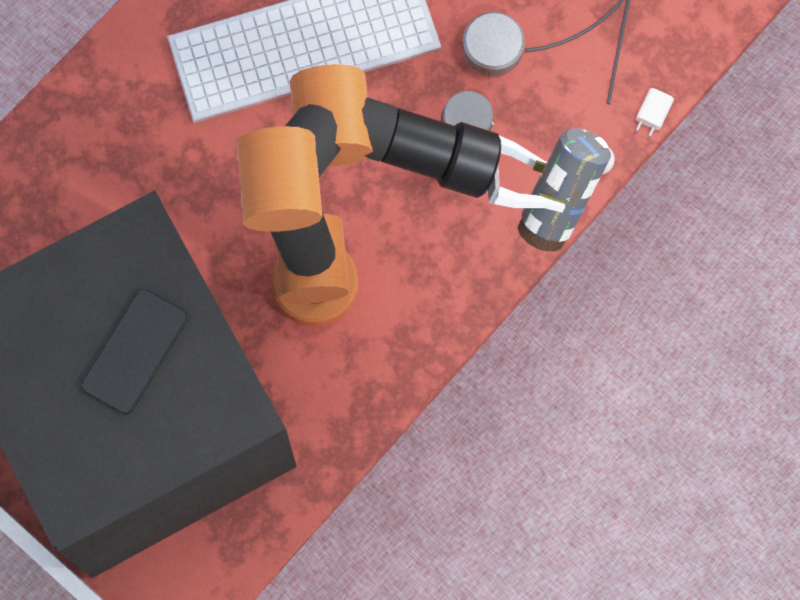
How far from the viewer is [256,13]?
2964mm

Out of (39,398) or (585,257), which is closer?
(39,398)

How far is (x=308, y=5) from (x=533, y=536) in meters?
1.090

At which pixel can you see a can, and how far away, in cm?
(493, 43), 293.2 cm

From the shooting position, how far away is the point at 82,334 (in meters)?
2.576

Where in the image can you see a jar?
(566, 184)

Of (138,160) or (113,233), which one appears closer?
(113,233)

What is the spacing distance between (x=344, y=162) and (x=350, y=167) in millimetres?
418

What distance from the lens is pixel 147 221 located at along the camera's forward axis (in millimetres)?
2609

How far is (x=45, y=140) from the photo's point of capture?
2.935 m

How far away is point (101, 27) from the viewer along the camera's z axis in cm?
297.4

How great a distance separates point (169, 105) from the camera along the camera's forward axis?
2.947 metres

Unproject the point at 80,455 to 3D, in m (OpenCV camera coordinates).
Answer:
(-0.380, 0.185, 2.541)

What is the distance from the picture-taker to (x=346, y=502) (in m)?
3.618

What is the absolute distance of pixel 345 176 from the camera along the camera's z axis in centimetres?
292.3

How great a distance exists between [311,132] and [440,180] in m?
0.195

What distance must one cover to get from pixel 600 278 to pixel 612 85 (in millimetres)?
806

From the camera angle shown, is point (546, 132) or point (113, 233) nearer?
point (113, 233)

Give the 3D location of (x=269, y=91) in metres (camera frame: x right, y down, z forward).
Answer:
(-0.180, -0.287, 2.937)
